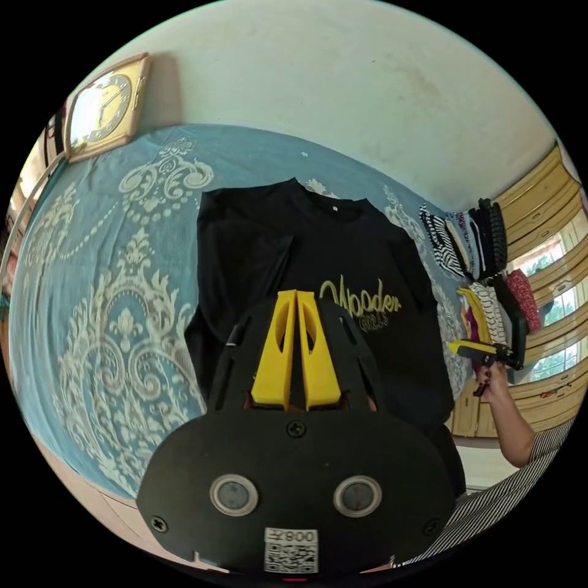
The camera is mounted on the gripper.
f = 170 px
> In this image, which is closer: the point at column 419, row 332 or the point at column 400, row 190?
Should be the point at column 419, row 332.
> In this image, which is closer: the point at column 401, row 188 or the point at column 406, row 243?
Should be the point at column 406, row 243.
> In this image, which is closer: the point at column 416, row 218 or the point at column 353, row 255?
Should be the point at column 353, row 255.
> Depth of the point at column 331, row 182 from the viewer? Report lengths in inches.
It's roughly 16.5 in from the lens.
